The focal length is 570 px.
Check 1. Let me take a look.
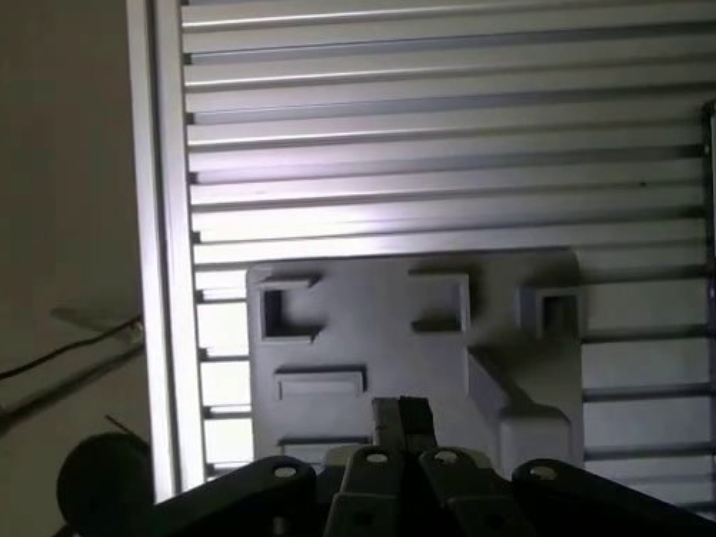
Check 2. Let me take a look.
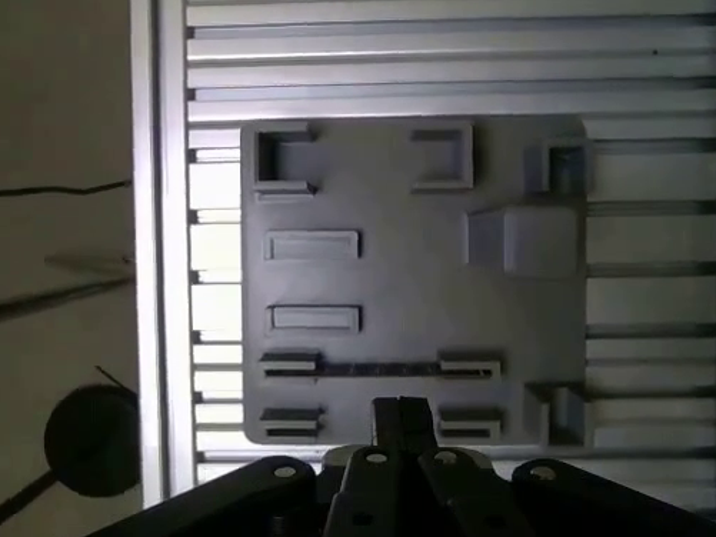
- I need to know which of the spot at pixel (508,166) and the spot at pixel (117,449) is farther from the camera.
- the spot at pixel (117,449)
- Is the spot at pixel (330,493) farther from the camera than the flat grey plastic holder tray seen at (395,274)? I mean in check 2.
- no
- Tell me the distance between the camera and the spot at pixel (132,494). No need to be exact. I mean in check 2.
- 1190 millimetres
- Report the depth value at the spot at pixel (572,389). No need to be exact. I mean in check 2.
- 351 millimetres
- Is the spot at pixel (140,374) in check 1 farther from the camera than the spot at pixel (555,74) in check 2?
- yes
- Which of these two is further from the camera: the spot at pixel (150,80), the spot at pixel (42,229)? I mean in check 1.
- the spot at pixel (42,229)
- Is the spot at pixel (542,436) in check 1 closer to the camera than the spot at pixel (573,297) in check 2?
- yes
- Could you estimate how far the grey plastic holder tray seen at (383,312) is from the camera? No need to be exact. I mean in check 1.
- 369 millimetres
